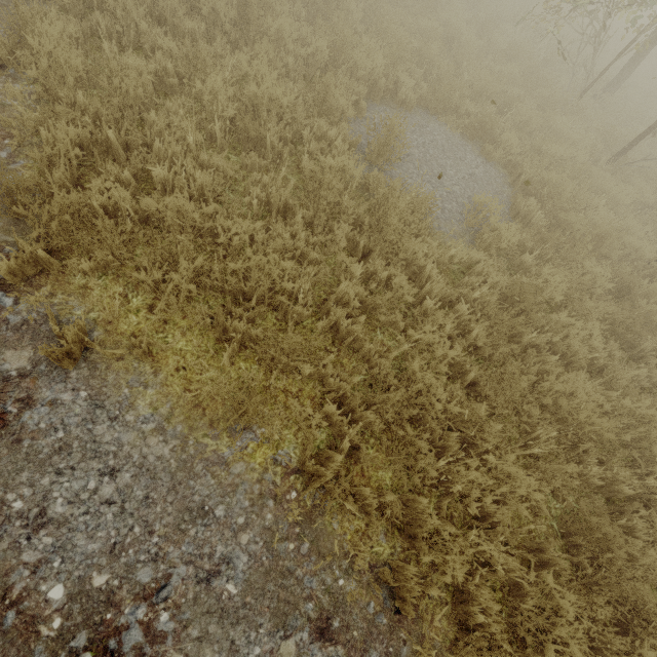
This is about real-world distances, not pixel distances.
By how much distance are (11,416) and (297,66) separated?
247 inches

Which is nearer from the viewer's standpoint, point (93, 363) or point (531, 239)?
point (93, 363)

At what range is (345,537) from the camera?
8.79 feet

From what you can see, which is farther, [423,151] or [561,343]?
[423,151]

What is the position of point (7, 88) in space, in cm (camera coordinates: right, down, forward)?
(-334, -250, 342)

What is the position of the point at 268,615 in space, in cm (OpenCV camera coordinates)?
(-42, 200, 229)

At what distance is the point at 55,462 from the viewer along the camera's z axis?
227cm

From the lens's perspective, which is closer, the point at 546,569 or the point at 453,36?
the point at 546,569

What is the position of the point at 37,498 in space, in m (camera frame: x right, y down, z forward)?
(-1.91, 1.11, 2.15)

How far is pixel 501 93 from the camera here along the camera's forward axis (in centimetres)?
802

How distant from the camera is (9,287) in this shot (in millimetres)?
2664

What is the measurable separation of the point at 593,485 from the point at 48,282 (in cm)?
570

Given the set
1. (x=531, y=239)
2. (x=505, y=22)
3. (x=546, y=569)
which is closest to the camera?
(x=546, y=569)

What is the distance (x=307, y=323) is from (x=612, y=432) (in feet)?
12.4

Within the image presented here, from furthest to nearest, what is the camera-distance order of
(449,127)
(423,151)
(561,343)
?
1. (449,127)
2. (423,151)
3. (561,343)

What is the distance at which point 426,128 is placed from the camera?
21.4 ft

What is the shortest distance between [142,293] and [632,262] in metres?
8.32

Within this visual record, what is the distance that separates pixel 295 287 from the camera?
129 inches

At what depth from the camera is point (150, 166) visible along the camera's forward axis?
3361 millimetres

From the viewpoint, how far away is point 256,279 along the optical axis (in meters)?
3.16

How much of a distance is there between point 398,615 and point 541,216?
6370 millimetres

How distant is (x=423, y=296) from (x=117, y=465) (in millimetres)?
3478

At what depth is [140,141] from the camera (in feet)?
11.4
